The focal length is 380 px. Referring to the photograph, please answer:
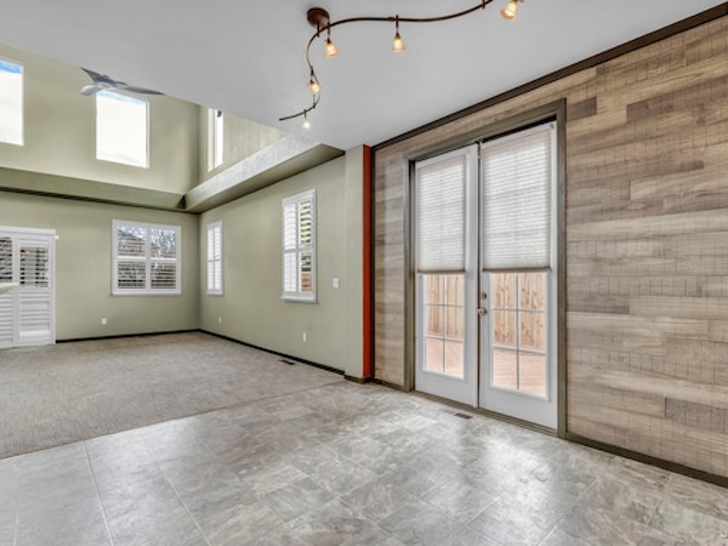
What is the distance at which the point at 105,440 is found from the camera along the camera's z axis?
9.60 feet

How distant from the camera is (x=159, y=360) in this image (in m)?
5.78

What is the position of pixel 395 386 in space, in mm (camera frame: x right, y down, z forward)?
(365, 1245, 4042)

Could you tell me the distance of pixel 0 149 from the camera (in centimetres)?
698

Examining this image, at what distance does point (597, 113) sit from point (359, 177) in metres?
2.51

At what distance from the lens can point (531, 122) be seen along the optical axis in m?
2.95

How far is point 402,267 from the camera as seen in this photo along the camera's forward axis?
3.97m

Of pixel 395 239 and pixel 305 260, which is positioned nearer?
pixel 395 239

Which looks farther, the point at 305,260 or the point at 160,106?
the point at 160,106

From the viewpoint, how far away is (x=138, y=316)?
8283mm

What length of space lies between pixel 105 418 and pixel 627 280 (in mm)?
4289

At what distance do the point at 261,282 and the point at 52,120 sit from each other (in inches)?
195

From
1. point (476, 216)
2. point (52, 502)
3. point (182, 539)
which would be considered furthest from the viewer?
point (476, 216)

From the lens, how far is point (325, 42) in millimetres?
2570

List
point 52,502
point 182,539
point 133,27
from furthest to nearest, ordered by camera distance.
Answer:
point 133,27 → point 52,502 → point 182,539

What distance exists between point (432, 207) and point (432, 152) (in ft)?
1.78

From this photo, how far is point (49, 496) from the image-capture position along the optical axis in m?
2.18

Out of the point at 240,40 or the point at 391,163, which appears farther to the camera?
the point at 391,163

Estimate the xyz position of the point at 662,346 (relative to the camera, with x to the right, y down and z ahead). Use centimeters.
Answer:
(190, 47, 221)

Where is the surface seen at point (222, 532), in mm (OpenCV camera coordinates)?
(-659, 1232, 1804)

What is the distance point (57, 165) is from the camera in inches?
294

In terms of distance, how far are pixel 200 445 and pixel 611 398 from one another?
292 centimetres

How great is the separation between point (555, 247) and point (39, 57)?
937cm
